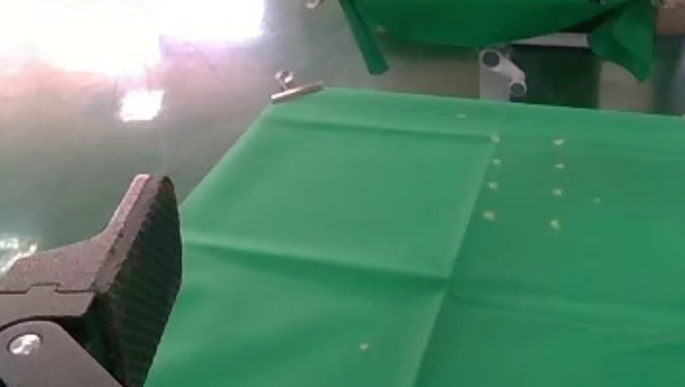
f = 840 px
[request] How far does the camera sit from the spot at column 33, row 124 in centimeters?
[reply] 257.5
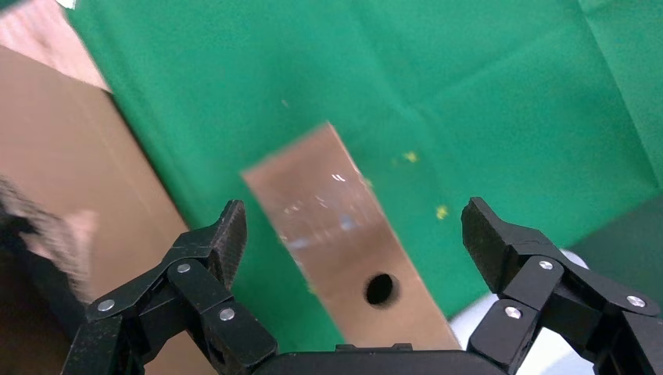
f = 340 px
[request] How far does the camera sit from the spot at column 144, row 162 in centimeters?
[reply] 37.6
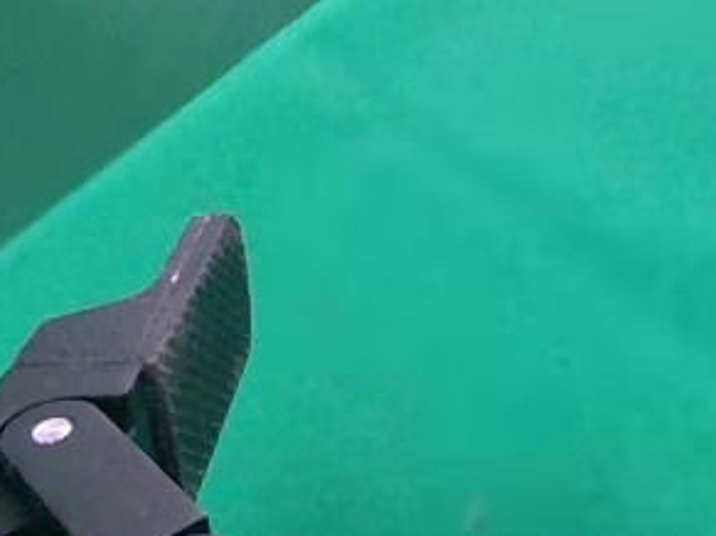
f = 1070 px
[request] How far does the camera sit from the spot at column 308, row 175 in centimeters?
[reply] 53.9
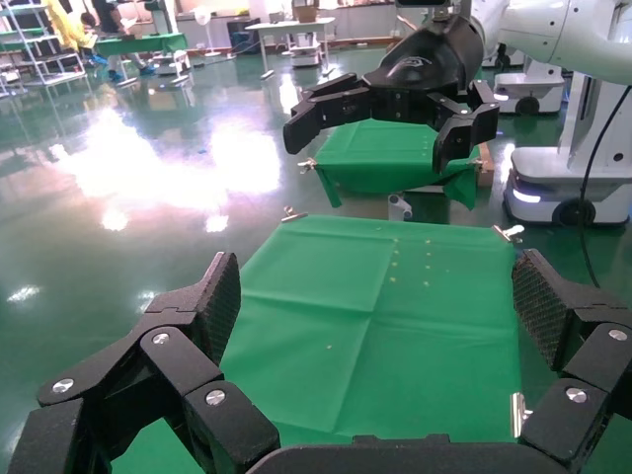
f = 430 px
[request] How far does the camera sit from the spot at column 97, row 296 in centimeters?
[reply] 212.6
